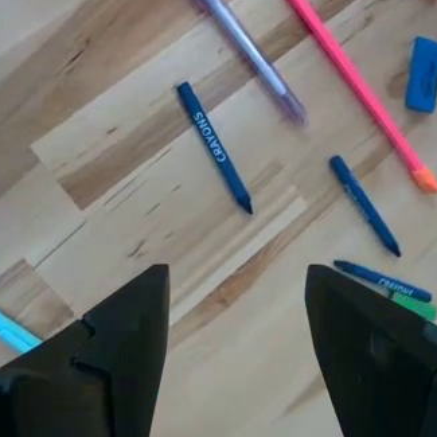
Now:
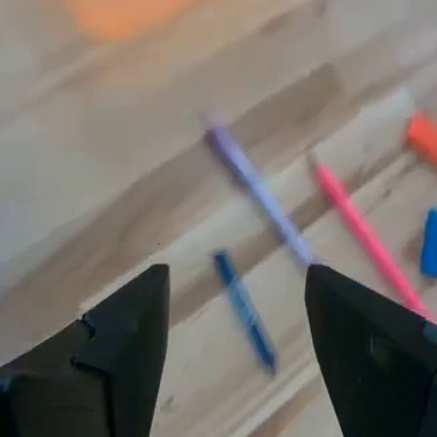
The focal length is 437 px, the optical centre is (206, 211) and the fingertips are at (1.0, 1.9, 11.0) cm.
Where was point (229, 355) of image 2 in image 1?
[201, 195]
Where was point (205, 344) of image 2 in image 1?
[173, 186]
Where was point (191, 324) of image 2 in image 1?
[156, 164]
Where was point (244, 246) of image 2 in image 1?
[209, 79]
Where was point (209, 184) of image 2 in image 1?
[164, 9]
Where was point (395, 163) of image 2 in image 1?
out of view
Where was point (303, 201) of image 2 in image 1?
[272, 28]
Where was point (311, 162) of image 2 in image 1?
out of view
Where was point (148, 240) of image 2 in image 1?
[100, 71]
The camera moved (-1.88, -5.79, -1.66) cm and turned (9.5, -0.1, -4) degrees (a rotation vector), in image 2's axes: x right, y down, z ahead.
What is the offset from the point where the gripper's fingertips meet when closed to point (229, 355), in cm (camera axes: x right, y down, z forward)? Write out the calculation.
Match in image 1: (201, 195)
Lens distortion: small
With the camera's turn undone = (201, 195) rotated by (-9.5, 0.1, 4) degrees = (200, 267)
Shift in y = 267 - 355 = -88 px
Pixels from centre = 267 - 211 = 56 px
Depth = (focal length * move down - pixels from centre * move ahead) / shift = (437 * (-5.79) - 56 * (-1.66)) / (-88) = (-2530.23 - (-92.96)) / (-88) = -2437.27 / (-88) = 27.7 cm
Right of the camera = (x - centre x) * depth / focal length = (229 - 206) * 27.7 / 437 = 1.5 cm
Down from the camera = (y - centre y) * depth / focal length = (355 - 211) * 27.7 / 437 = 9.1 cm
From the fingertips = (right, down, depth) - fingertips = (1.5, 9.1, 27.7) - (1.0, 1.9, 11.0) = (0.5, 7.2, 16.7) cm
If I closed now, would that point be between the fingertips? no
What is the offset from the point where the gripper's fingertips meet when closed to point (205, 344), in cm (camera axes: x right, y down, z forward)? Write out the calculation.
Match in image 1: (173, 186)
Lens distortion: small
With the camera's turn undone = (173, 186) rotated by (-9.5, 0.1, 4) degrees = (173, 256)
Shift in y = 256 - 344 = -88 px
Pixels from centre = 256 - 211 = 45 px
Depth = (focal length * move down - pixels from centre * move ahead) / shift = (437 * (-5.79) - 45 * (-1.66)) / (-88) = (-2530.23 - (-74.7)) / (-88) = -2455.53 / (-88) = 27.9 cm
Right of the camera = (x - centre x) * depth / focal length = (205 - 206) * 27.9 / 437 = -0.1 cm
Down from the camera = (y - centre y) * depth / focal length = (344 - 211) * 27.9 / 437 = 8.5 cm
From the fingertips = (right, down, depth) - fingertips = (-0.1, 8.5, 27.9) - (1.0, 1.9, 11.0) = (-1.1, 6.6, 16.9) cm
If I closed now, would that point be between the fingertips? no
